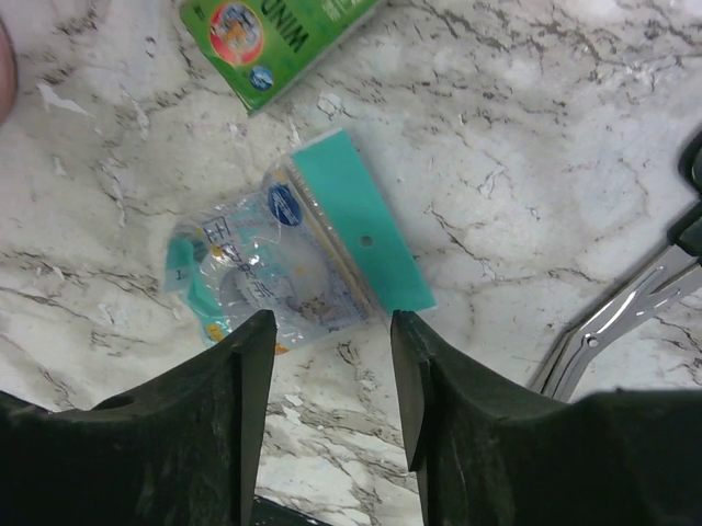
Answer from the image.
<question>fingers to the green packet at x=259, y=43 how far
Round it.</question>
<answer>About 9cm.</answer>
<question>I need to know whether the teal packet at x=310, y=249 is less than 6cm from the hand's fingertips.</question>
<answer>Yes.</answer>
